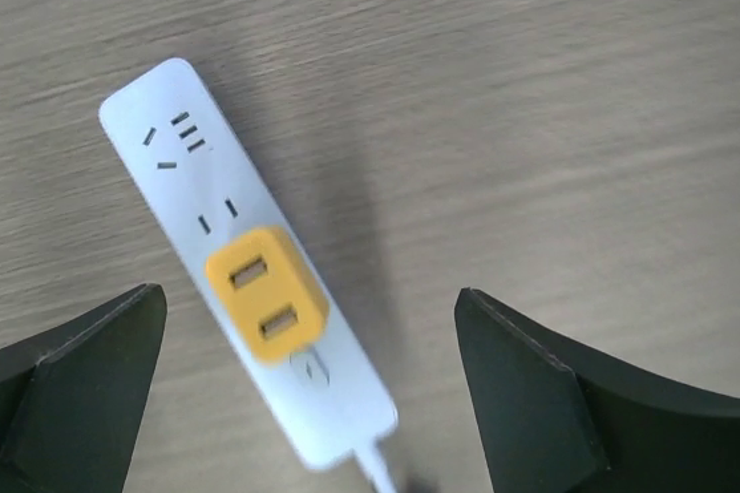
Operator: Would moving the gripper right in the camera's view bring it closer to the strip?
Robot: no
Operator: If you pull the strip toward the centre of the photo, on which side of it are you, right or left?
Robot: right
